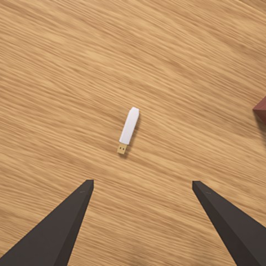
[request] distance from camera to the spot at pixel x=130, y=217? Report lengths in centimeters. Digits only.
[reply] 27.4
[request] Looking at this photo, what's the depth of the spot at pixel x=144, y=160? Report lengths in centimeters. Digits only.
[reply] 26.5
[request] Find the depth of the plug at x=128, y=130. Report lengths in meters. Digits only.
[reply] 0.249
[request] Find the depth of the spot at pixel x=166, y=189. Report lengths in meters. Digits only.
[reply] 0.272
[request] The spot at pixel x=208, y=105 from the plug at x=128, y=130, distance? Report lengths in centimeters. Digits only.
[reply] 9.8
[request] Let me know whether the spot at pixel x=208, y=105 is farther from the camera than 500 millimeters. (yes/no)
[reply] no
